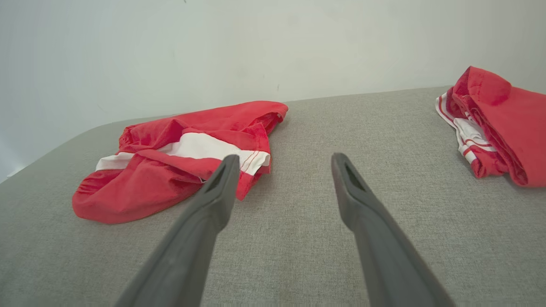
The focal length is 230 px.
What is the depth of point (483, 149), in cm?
23.6
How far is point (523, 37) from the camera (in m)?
0.51
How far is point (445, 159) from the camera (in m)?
0.25
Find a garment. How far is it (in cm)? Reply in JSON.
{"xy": [174, 148], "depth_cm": 27.5}
